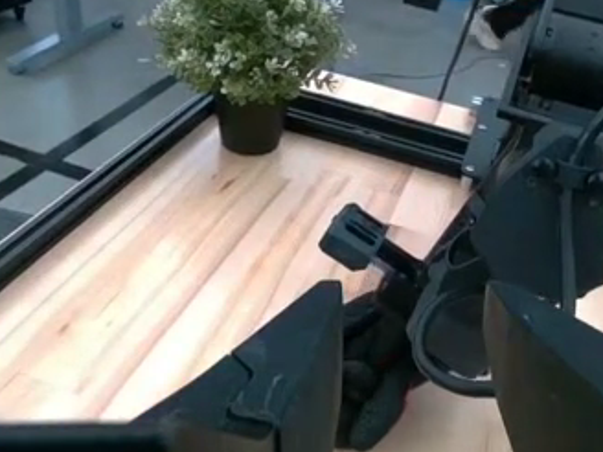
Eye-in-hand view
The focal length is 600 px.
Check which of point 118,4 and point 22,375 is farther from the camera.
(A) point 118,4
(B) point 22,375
A

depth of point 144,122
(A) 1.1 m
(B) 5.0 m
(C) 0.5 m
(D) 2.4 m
D

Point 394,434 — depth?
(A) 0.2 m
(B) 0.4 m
B

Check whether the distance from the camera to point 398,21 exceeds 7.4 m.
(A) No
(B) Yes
A

